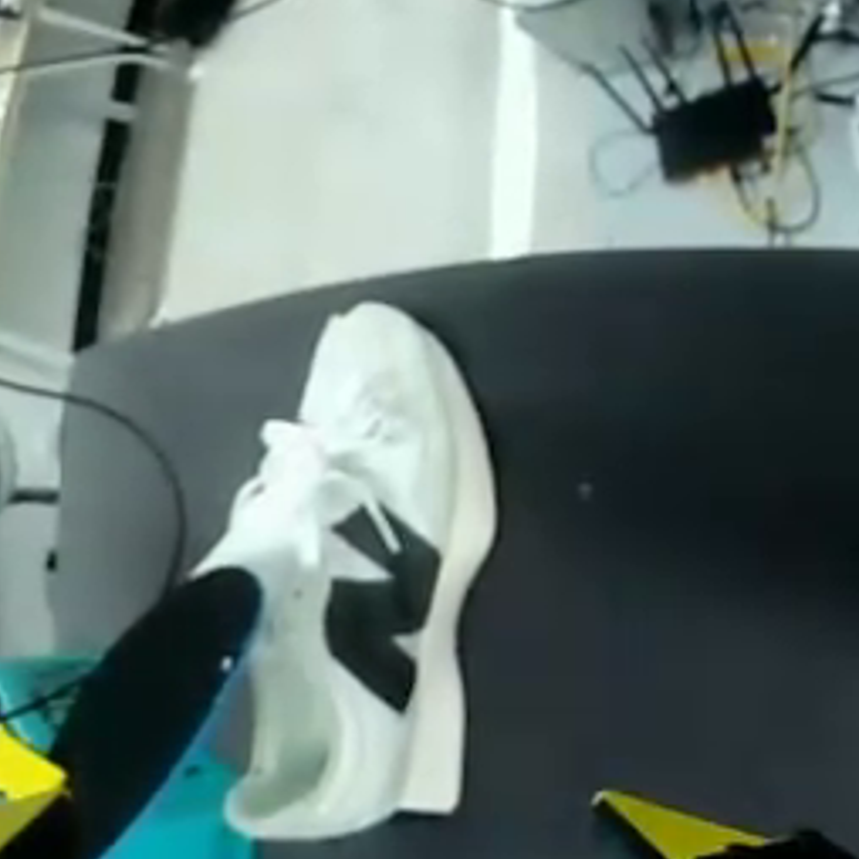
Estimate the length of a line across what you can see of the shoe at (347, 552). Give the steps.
True size ≈ 28.1 cm
Edge pixels: (308, 837), (381, 305)
Size in pixels = √((381 - 308)² + (837 - 305)²) = 537 px
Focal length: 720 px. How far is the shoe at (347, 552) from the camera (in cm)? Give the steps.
Distance from the camera = focal length · true size / size in pixels = 720 · 28.1 / 537 = 37.7 cm
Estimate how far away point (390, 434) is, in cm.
34.6
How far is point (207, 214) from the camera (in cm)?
231.8
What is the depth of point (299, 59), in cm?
187.5
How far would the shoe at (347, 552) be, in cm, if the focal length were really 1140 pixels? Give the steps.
Distance from the camera = focal length · true size / size in pixels = 1140 · 28.1 / 537 = 59.7 cm
